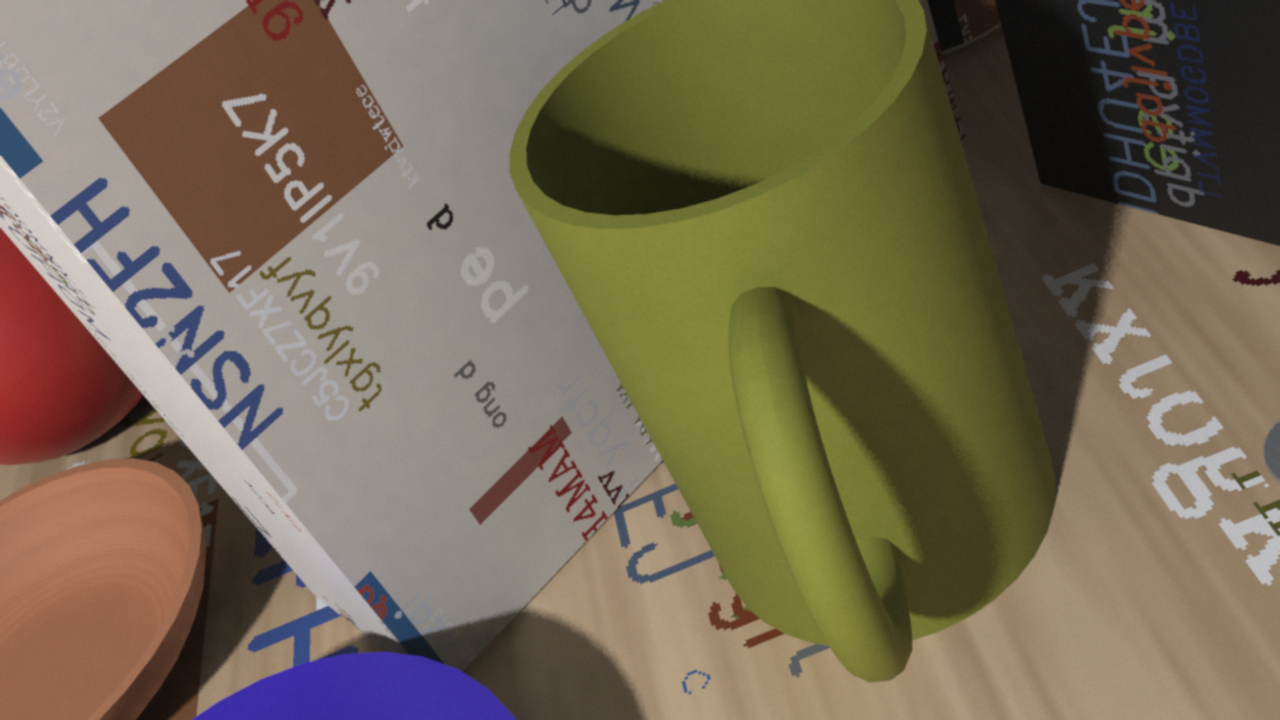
Looking through the camera, the mug near (820,268) is about 20.0 cm away.
Looking through the camera, the spot at (795,148) is about 26.1 cm away.
Looking through the camera, the spot at (113,245) is about 21.6 cm away.
Looking through the camera, the spot at (834,223) is about 19.7 cm away.
Looking through the camera, the spot at (717,209) is about 19.2 cm away.
